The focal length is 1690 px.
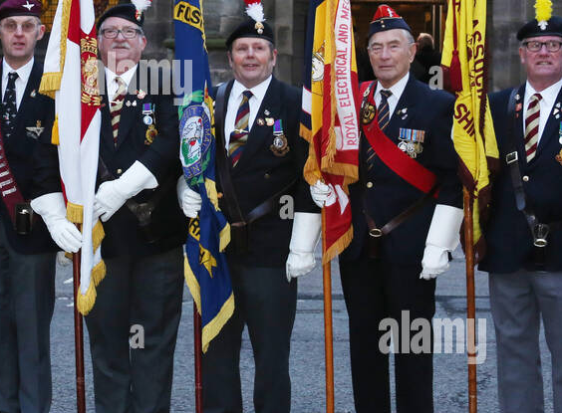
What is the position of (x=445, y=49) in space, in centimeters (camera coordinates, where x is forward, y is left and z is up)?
(753, -73, 70)

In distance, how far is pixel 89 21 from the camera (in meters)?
7.59

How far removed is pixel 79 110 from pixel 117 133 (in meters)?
0.24

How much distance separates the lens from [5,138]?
768cm

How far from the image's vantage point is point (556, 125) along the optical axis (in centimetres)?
725

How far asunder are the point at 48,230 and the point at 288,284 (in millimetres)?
1109

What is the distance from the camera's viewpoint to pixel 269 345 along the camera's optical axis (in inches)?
291

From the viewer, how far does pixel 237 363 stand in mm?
7466

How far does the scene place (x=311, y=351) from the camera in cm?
1026

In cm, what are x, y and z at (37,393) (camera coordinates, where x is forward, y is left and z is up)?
(757, 109, -84)

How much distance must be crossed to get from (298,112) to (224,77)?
11474mm

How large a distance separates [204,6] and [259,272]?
11557 mm

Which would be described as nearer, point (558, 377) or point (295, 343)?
point (558, 377)

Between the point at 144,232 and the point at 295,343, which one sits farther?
the point at 295,343

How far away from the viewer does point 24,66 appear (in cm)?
775

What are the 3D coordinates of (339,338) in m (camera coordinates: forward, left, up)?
(10.69, -0.36, -0.83)

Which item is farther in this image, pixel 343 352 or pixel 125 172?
pixel 343 352

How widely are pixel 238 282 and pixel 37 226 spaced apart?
0.94m

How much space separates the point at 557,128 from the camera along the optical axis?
23.8 ft

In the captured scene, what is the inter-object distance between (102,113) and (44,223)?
560 mm

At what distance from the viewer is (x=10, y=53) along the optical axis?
7.61 meters
